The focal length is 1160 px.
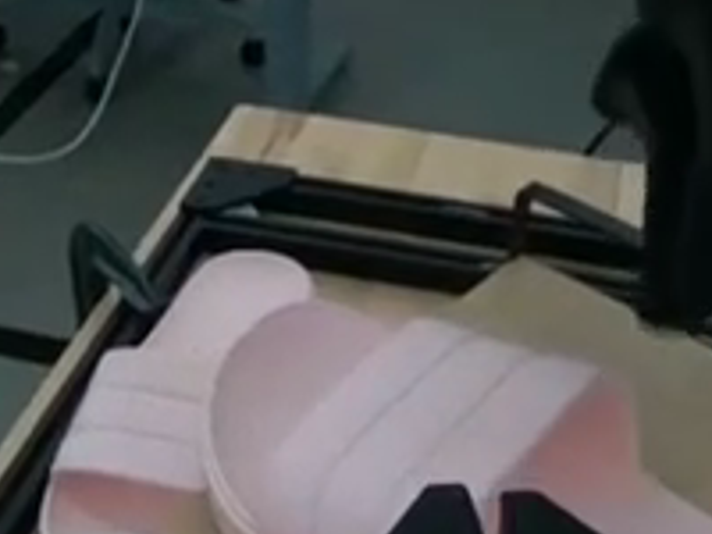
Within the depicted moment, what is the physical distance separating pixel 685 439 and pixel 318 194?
0.396 meters

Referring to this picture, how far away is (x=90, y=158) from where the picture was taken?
246.9cm

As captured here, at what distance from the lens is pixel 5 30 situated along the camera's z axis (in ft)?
9.515

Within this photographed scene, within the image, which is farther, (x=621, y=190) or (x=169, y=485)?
(x=621, y=190)

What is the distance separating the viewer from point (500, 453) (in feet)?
0.985

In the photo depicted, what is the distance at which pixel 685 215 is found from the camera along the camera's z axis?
0.946 feet

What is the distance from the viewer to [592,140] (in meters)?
2.454

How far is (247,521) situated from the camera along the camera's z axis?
1.076 feet

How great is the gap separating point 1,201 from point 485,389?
2158mm

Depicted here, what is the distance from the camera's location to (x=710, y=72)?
281 mm

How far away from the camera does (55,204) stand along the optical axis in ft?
7.653

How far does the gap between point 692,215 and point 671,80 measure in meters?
0.038

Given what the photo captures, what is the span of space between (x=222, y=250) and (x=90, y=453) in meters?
0.225

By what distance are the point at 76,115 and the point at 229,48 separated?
0.448 metres

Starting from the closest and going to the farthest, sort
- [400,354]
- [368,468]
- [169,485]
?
[368,468]
[400,354]
[169,485]

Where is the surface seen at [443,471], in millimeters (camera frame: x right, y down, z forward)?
(23, 53, 296)

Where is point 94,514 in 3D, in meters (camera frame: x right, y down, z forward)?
(-0.122, 0.115, 0.532)

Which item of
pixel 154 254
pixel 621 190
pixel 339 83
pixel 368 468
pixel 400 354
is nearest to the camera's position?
pixel 368 468

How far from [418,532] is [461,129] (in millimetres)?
2464

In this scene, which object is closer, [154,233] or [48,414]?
[48,414]

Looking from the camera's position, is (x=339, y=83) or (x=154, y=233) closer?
(x=154, y=233)

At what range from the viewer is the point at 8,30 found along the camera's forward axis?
291.2 centimetres

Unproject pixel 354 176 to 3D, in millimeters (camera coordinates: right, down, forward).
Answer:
(-1, -61, 804)
